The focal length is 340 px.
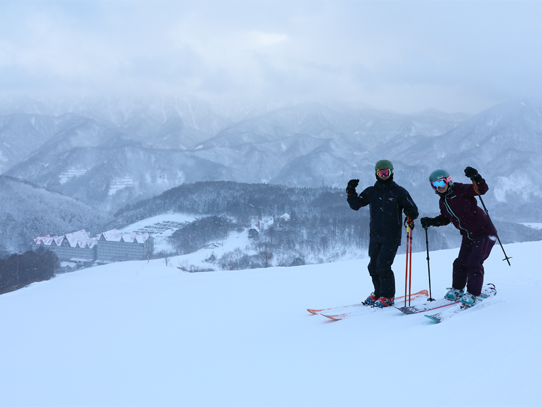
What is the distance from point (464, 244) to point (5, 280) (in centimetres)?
5921

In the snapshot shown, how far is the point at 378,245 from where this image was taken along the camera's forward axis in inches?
201

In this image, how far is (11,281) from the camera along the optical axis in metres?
46.7

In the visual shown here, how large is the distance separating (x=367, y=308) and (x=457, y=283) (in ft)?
4.23

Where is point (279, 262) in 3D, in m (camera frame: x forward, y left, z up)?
(72.77, -1.77, -12.81)

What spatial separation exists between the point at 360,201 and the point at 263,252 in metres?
73.5

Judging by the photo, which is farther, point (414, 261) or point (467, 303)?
point (414, 261)

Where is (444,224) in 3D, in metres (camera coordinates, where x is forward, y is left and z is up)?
(4.98, -2.55, -0.30)

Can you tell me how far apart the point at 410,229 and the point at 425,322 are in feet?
5.09

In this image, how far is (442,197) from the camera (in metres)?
4.69

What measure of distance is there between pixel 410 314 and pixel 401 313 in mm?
165

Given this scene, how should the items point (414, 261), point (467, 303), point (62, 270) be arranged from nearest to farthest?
point (467, 303) → point (414, 261) → point (62, 270)

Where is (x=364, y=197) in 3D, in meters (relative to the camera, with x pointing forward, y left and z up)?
(5.14, -1.41, 0.10)

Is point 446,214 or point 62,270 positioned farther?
point 62,270

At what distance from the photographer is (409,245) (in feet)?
16.9

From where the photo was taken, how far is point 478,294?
434 cm

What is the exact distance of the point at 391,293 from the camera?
4984mm

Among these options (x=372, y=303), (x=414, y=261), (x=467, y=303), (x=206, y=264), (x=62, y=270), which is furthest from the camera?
(x=62, y=270)

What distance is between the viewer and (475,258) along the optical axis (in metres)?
4.38

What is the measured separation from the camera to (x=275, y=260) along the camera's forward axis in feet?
245

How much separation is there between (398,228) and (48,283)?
13.8 m

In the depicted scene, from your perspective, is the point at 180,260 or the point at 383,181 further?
the point at 180,260

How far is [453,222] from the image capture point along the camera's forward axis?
462 centimetres
